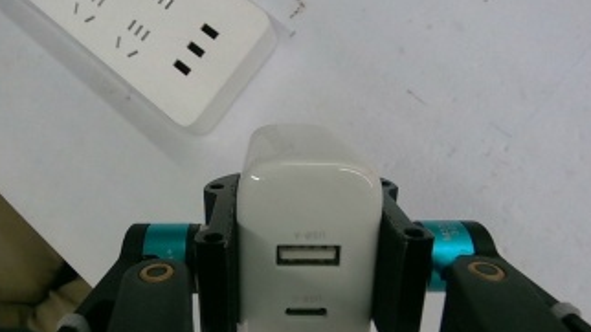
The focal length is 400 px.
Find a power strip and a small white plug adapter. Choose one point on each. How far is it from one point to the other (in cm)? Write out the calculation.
Power strip: pixel (164, 22), depth ≈ 25.3 cm
Small white plug adapter: pixel (311, 189), depth ≈ 8.1 cm
Offset across the image ≈ 12.4 cm
Depth offset = 25.3 - 8.1 = 17.2 cm
Total distance = √(offset across the image² + depth offset²) = √(12.4² + 17.2²) = 21.2 cm
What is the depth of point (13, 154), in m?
0.30
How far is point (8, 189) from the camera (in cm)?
30.3
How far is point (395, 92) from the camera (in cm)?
25.1
